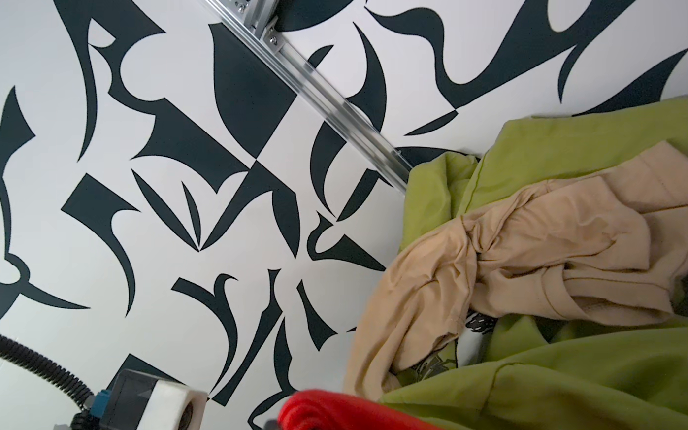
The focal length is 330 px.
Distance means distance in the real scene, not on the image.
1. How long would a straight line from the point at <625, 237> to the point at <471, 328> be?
Approximately 0.123 m.
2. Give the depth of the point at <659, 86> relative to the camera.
Approximately 0.358 m.
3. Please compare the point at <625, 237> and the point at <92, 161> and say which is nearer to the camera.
The point at <625, 237>.
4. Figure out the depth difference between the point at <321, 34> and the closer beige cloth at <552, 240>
Approximately 0.167 m.
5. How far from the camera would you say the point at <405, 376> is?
Approximately 0.334 m.
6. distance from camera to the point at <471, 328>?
Approximately 0.302 m.
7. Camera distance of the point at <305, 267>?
Approximately 0.548 m.
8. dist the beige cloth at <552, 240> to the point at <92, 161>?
Approximately 0.531 m.
